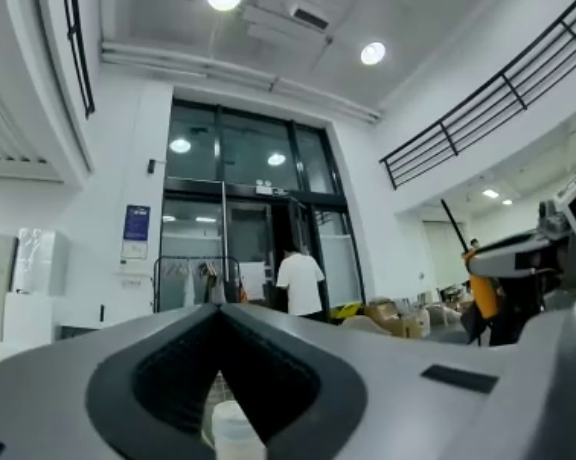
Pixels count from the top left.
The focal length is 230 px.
| the point at 357,108 depth | 5.16 m |
| the point at 302,58 z distance from camera | 4.13 m |
| the point at 20,259 camera range | 1.26 m |
| the point at 20,259 to the point at 147,124 straight line | 2.50 m |
| the point at 147,124 z-depth | 2.71 m |
